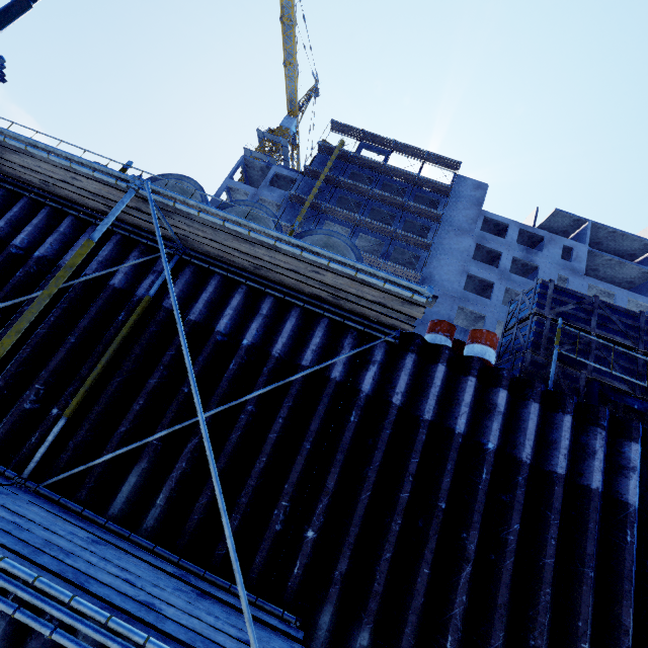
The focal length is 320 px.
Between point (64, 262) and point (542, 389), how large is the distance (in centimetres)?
814

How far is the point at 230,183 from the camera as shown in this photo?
36594 millimetres

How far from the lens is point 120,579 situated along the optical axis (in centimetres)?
321

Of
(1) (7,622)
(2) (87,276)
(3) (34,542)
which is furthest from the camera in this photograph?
(2) (87,276)

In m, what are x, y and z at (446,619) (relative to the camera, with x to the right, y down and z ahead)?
(1.51, 3.65, 4.01)

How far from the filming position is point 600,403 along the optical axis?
6109 mm

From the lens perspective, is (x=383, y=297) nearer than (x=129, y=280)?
Yes

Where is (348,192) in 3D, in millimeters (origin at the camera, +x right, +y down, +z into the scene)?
(2818, -14898, 36812)

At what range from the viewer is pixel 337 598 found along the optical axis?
4023mm

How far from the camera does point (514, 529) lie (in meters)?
4.36

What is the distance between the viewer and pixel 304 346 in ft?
17.2

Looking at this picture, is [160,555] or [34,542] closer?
[34,542]

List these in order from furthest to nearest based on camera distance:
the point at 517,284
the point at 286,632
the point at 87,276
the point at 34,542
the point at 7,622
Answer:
the point at 517,284, the point at 87,276, the point at 7,622, the point at 286,632, the point at 34,542

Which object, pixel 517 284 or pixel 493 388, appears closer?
pixel 493 388

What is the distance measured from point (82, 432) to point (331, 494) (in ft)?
11.8

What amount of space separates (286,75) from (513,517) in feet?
208

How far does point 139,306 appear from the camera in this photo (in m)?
5.14

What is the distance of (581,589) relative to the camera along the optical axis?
414 centimetres

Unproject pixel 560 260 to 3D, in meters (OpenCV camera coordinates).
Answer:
(25.27, -6.76, 34.62)

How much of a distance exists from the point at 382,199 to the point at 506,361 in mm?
32676

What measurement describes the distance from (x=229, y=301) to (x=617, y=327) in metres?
7.57

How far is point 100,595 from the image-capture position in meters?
2.87

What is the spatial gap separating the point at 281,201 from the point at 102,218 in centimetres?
3004
